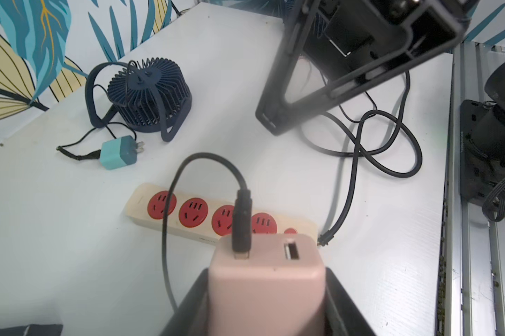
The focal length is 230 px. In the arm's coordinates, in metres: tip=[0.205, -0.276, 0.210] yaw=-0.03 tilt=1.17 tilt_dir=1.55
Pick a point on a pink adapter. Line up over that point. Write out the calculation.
Pink adapter: at (266, 294)
Going straight down, the gripper lands at: (265, 276)
Error right in the image ≈ 0.001 m
Error up in the image ≈ -0.010 m
Image right, in the arm's axes = (cos(yaw), sin(yaw)) = (cos(-0.03), sin(-0.03)) = (1.000, -0.030)
Image up, in the arm's axes = (-sin(yaw), cos(yaw)) = (0.030, 1.000)
Move = error right × image right + error up × image up = 0.001 × (1.000, -0.030) + (-0.010) × (0.030, 1.000) = (0.001, -0.010) m
Goal = tip + move = (0.205, -0.276) + (0.001, -0.010) = (0.206, -0.286) m
Length of the move = √(0.001² + (-0.010)²) = 0.010 m
Lined up before the move (within 0.02 m)? 0.010 < 0.02, so yes
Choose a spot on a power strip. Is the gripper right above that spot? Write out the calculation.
Power strip: at (220, 222)
Going straight down, the gripper lands at: (265, 276)
Error right in the image ≈ -0.060 m
Error up in the image ≈ 0.094 m
Image right, in the arm's axes = (cos(yaw), sin(yaw)) = (cos(-0.03), sin(-0.03)) = (1.000, -0.030)
Image up, in the arm's axes = (-sin(yaw), cos(yaw)) = (0.030, 1.000)
Move = error right × image right + error up × image up = -0.060 × (1.000, -0.030) + 0.094 × (0.030, 1.000) = (-0.057, 0.096) m
Goal = tip + move = (0.205, -0.276) + (-0.057, 0.096) = (0.148, -0.180) m
Length of the move = √((-0.057)² + 0.096²) = 0.112 m
Lined up (within 0.02 m)? 0.112 ≥ 0.02, so no
